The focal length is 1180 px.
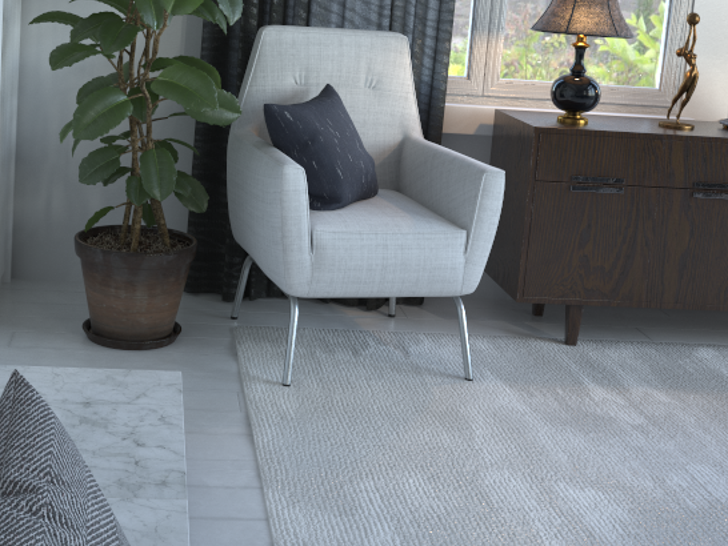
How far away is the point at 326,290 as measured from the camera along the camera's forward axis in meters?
2.82

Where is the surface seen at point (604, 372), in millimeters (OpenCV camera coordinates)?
(618, 251, 3157)

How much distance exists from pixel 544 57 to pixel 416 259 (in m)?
1.08

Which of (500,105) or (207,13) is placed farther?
(500,105)

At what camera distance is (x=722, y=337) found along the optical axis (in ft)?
11.8

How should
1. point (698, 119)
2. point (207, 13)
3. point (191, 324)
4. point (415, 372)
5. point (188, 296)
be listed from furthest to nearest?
point (698, 119), point (188, 296), point (191, 324), point (415, 372), point (207, 13)

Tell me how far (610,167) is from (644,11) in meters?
0.71

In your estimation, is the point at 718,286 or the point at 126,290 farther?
the point at 718,286

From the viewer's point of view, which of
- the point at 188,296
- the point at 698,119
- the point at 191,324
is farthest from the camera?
the point at 698,119

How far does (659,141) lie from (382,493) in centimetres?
140

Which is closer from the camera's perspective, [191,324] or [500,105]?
[191,324]

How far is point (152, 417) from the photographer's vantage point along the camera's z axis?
2.17 m

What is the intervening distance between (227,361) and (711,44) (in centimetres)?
183

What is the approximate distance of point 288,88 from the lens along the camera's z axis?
3173mm

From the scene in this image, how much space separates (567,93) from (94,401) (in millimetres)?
1625

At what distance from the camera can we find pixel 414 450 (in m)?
2.53

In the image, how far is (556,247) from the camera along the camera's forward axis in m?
3.24

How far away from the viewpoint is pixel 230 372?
2.90m

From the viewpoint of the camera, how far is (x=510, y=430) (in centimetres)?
268

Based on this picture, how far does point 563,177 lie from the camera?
10.5 feet

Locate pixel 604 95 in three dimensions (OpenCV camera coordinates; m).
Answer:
(0.74, -0.55, 3.66)

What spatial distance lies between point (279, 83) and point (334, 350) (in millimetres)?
730

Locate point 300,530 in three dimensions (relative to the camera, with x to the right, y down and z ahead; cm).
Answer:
(-11, 45, 214)
